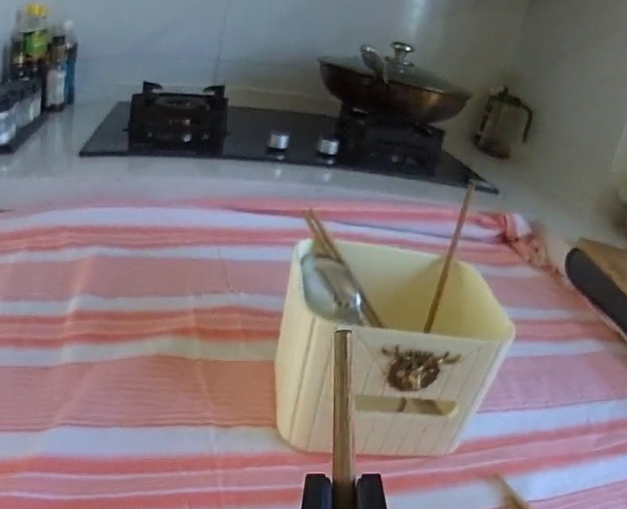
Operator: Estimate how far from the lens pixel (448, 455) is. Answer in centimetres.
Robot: 38.9cm
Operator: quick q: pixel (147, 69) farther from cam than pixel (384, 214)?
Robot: Yes
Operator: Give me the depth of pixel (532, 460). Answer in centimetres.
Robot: 39.0cm
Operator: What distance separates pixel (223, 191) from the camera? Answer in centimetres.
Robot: 70.9cm
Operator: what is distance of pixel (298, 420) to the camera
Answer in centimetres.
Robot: 35.8cm
